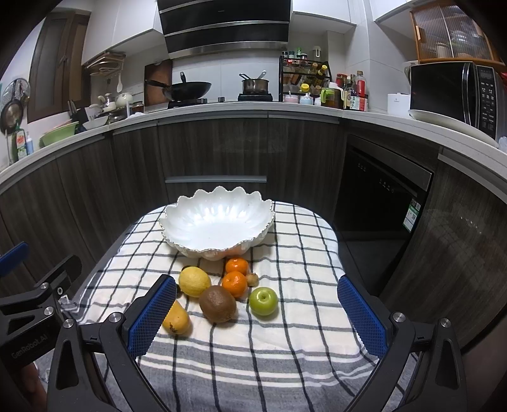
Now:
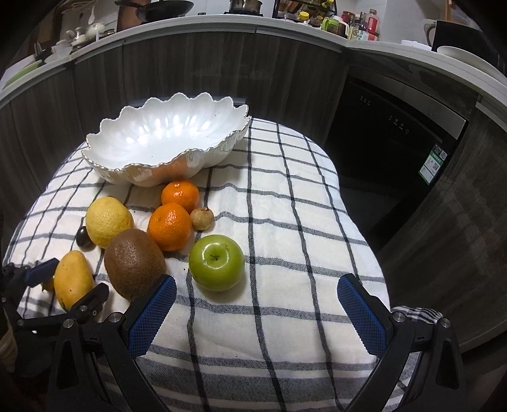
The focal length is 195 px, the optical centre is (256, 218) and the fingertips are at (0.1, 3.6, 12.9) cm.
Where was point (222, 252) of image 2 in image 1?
[267, 294]
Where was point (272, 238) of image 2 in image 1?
[293, 288]
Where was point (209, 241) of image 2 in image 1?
[259, 290]
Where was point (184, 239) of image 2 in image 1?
[244, 290]
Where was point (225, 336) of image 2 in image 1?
[269, 338]
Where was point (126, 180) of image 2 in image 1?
[200, 256]
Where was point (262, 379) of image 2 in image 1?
[289, 360]
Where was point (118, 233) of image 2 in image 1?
[206, 287]
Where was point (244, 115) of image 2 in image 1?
[270, 208]
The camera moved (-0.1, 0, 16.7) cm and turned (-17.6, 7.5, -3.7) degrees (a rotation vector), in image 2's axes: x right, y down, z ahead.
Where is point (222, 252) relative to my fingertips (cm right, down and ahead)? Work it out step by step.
In image 1: (267, 294)
Lens distortion: too large to triangulate
Depth by eye ≈ 15.1 cm
Right of the camera = (x - centre x) * depth / focal length = (222 - 256) * 15.1 / 195 = -2.6 cm
Down from the camera = (y - centre y) * depth / focal length = (252 - 218) * 15.1 / 195 = 2.6 cm
From the fingertips = (right, down, depth) - fingertips = (-2.6, 2.6, 15.1) - (0.1, 3.6, 12.9) = (-2.7, -1.0, 2.2) cm
If I closed now, would that point be between the fingertips? no
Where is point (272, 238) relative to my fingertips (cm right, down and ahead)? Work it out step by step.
In image 1: (293, 288)
Lens distortion: too large to triangulate
Depth by eye ≈ 21.7 cm
Right of the camera = (x - centre x) * depth / focal length = (272 - 256) * 21.7 / 195 = 1.8 cm
Down from the camera = (y - centre y) * depth / focal length = (238 - 218) * 21.7 / 195 = 2.2 cm
From the fingertips = (right, down, depth) - fingertips = (1.8, 2.2, 21.7) - (0.1, 3.6, 12.9) = (1.7, -1.4, 8.8) cm
If I closed now, would that point be between the fingertips? no
